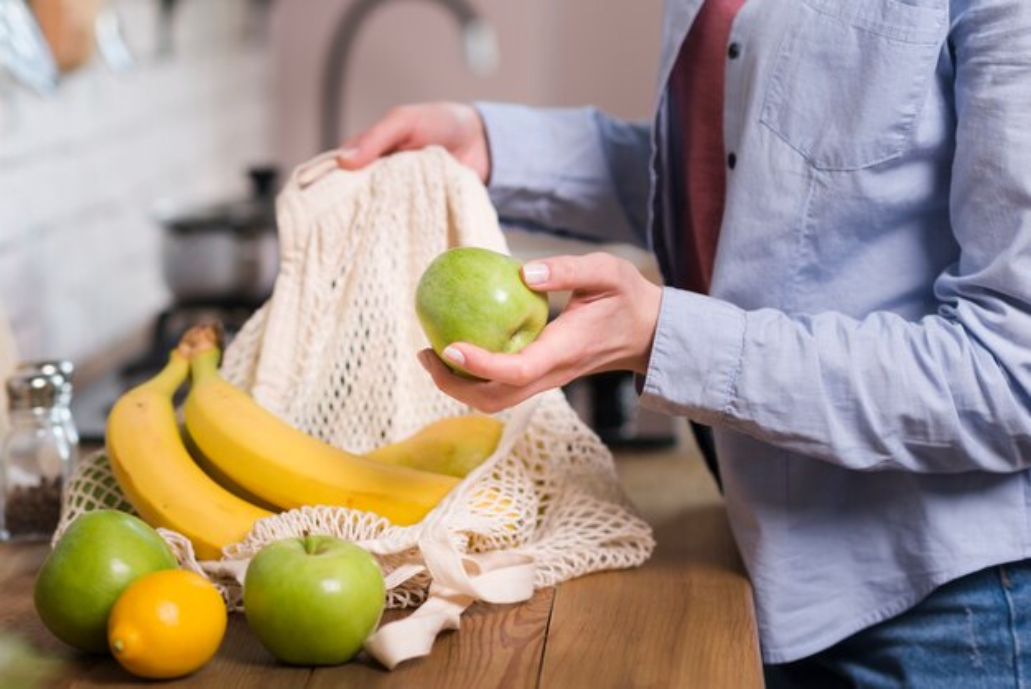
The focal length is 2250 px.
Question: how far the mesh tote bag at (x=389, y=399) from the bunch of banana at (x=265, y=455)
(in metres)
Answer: The distance is about 0.13 meters.

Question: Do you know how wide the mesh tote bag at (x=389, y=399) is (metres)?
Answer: Probably around 0.32 meters.

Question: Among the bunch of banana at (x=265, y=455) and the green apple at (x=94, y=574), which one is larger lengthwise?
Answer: It's the bunch of banana.

